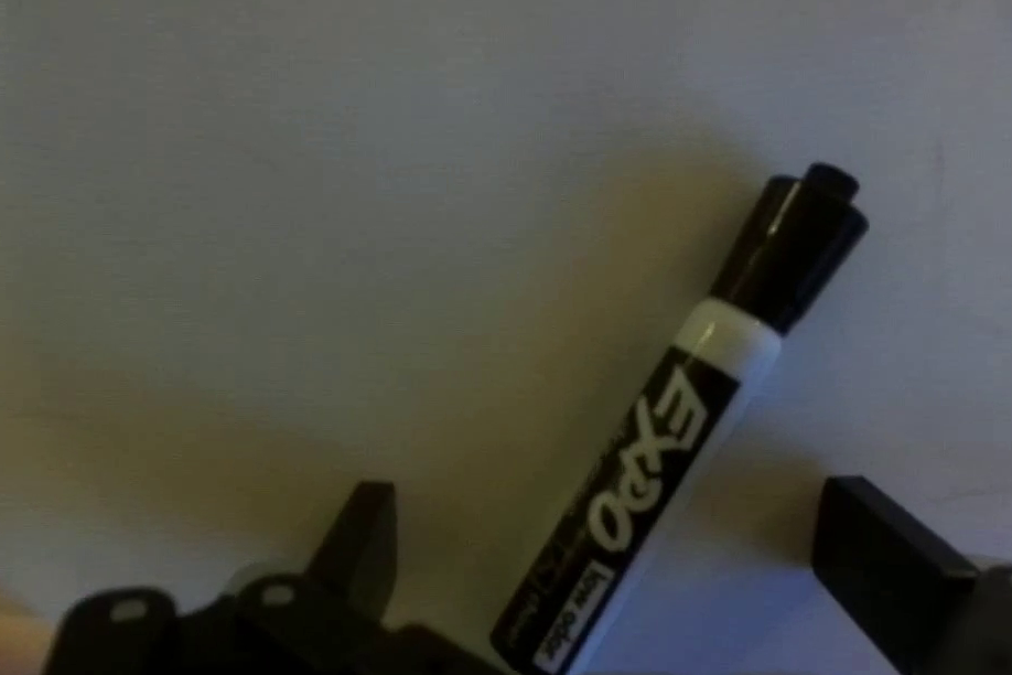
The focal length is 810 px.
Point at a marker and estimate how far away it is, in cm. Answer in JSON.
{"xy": [658, 450], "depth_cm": 14.0}
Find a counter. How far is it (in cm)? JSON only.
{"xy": [182, 257], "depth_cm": 14.6}
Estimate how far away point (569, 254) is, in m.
0.149
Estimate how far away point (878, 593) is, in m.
0.138
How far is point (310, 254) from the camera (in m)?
0.147
